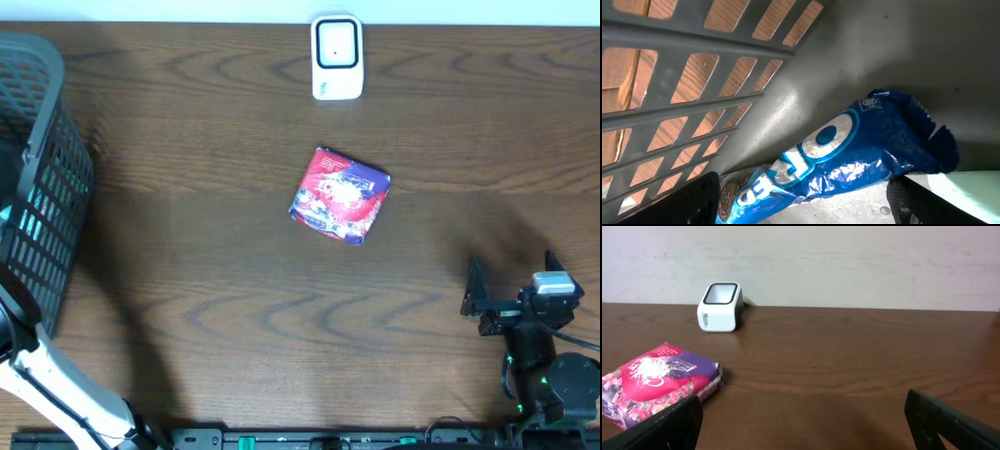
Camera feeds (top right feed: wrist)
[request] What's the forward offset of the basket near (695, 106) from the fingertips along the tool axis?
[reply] Close to 2.1 cm.
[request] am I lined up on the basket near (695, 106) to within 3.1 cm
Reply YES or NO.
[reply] NO
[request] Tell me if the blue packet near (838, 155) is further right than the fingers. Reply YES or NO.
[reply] YES
